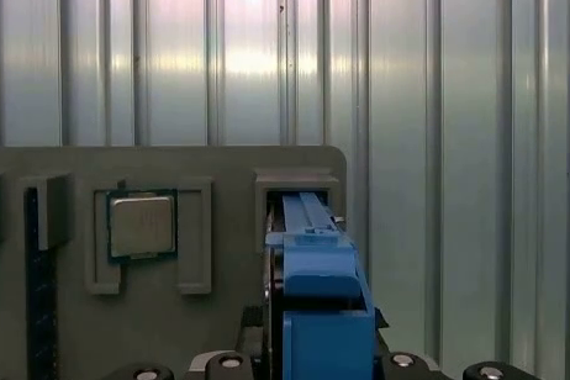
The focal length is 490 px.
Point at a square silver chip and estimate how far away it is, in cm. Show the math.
Pixel: (141, 216)
Opposite edges: (142, 193), (142, 257)
Apparent size = 257 - 193 = 64 px
Physical size ≈ 3.3 cm
Distance = focal length × physical size / apparent size = 490 × 3.3 / 64 = 25.3 cm
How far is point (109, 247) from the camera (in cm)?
25.0
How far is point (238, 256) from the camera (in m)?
0.260
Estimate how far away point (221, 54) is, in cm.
26.9
